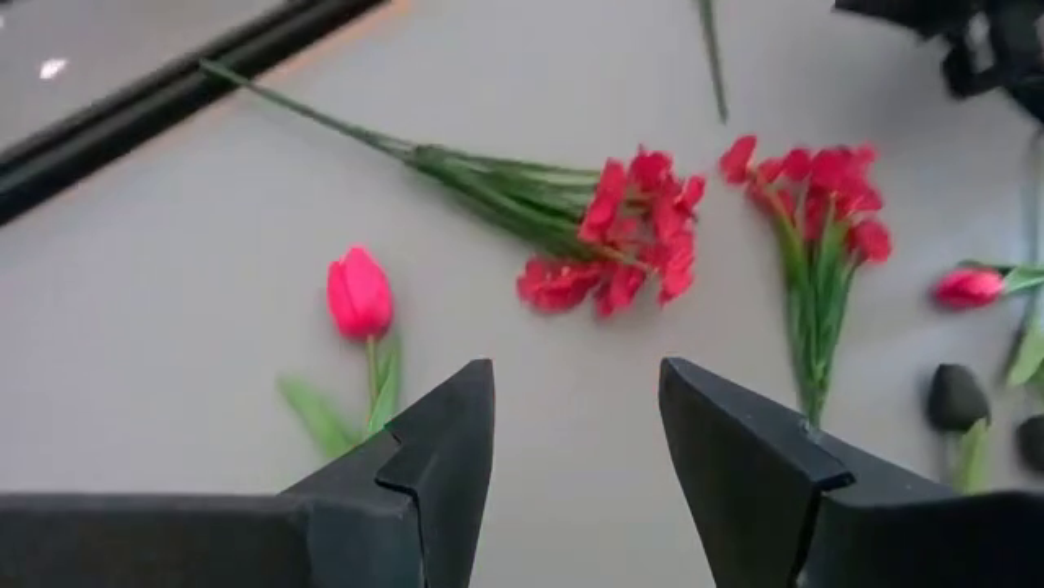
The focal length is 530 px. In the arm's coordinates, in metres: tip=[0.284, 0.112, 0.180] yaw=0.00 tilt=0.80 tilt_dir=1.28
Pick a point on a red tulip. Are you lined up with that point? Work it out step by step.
Red tulip: at (361, 294)
Going straight down, the gripper lands at: (448, 472)
Error right in the picture: about -0.053 m
Error up in the picture: about 0.080 m
Picture right, in the arm's axes = (cos(yaw), sin(yaw)) = (cos(0.00), sin(0.00)) = (1.000, 0.000)
Picture up, in the arm's axes = (-sin(yaw), cos(yaw)) = (0.000, 1.000)
Move = error right * picture right + error up * picture up = -0.053 * (1.000, 0.000) + 0.080 * (0.000, 1.000) = (-0.053, 0.080) m
New position = tip + move = (0.284, 0.112) + (-0.053, 0.080) = (0.231, 0.192) m
Length of the move = sqrt((-0.053)^2 + 0.080^2) = 0.096 m
Lined up (within 0.02 m)? 0.096 >= 0.02, so no
